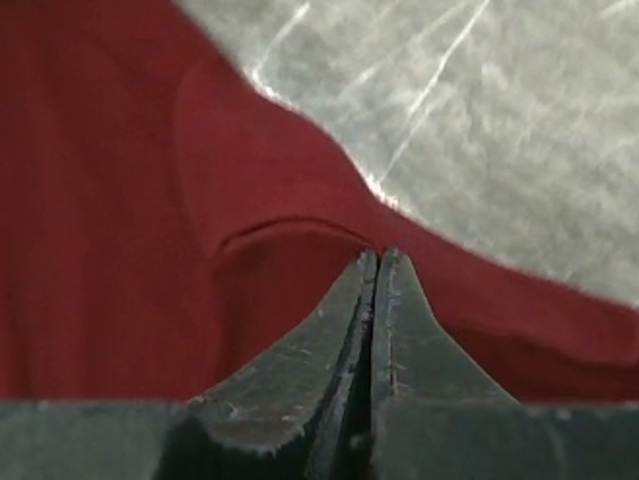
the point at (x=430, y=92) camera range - 44.4 centimeters
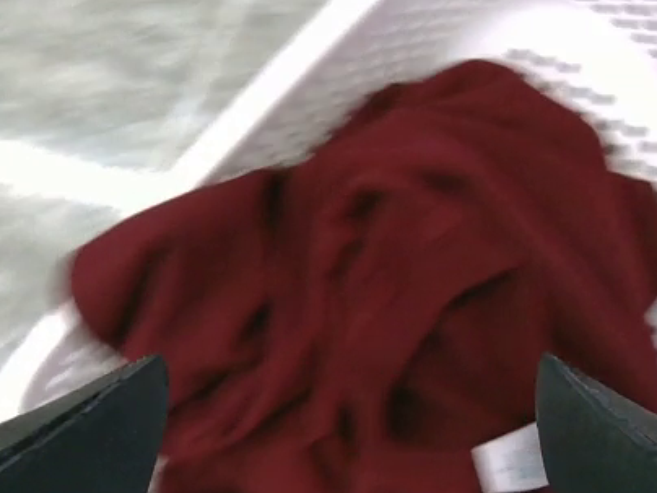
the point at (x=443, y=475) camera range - 23.0 centimeters
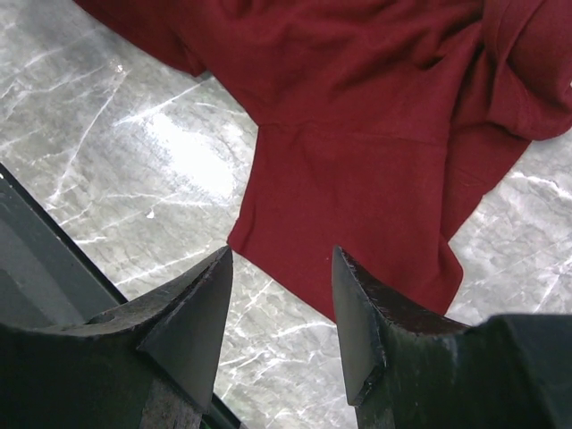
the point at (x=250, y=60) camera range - 27.7 centimeters
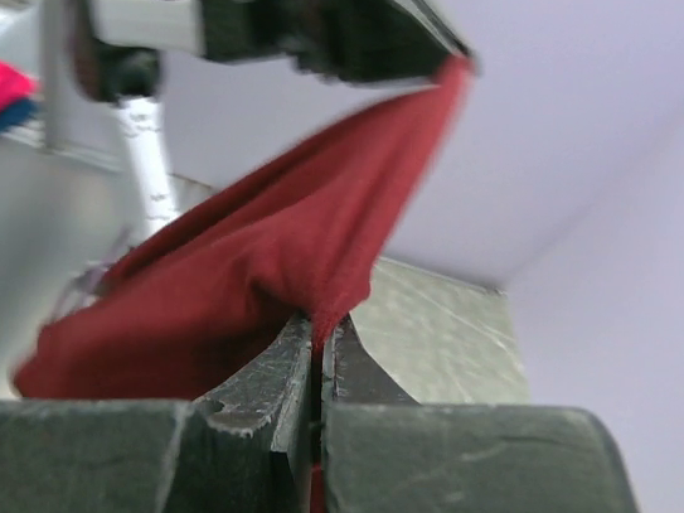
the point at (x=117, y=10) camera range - 51.2 centimeters
